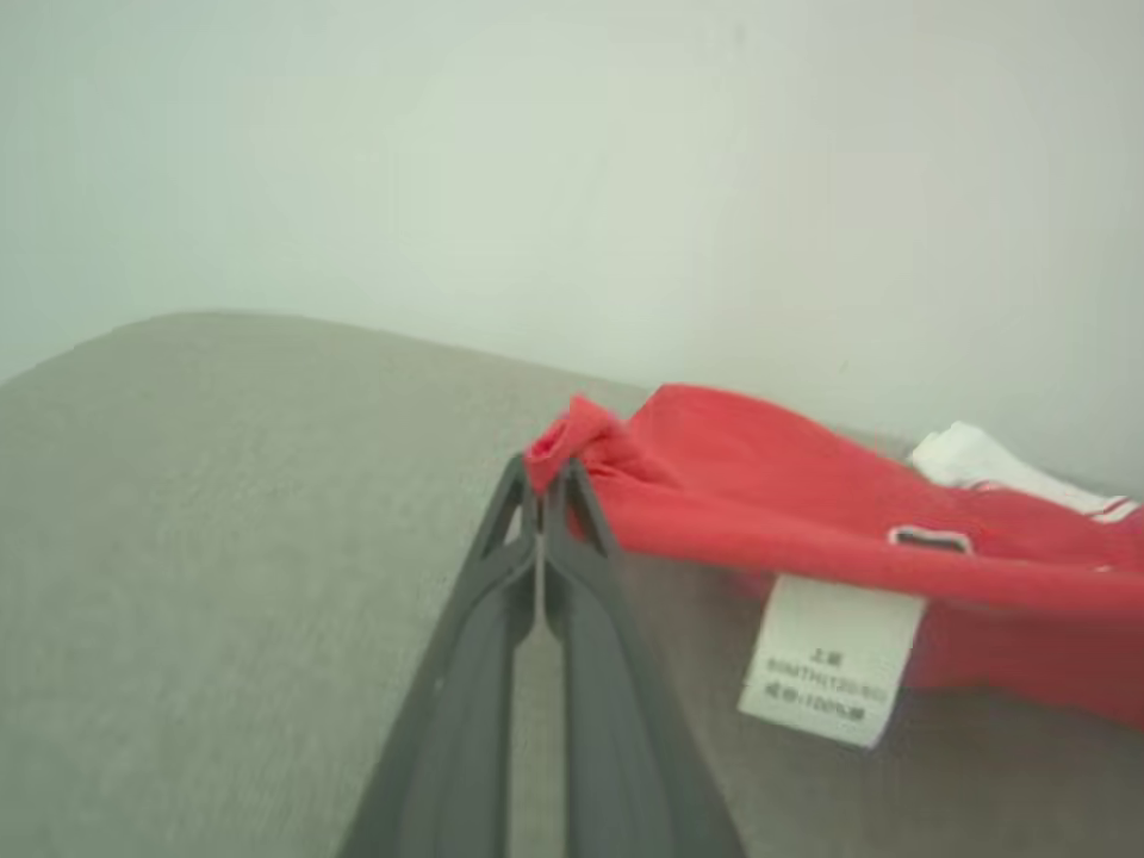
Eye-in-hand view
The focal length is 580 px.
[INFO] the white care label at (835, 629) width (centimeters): 2.8
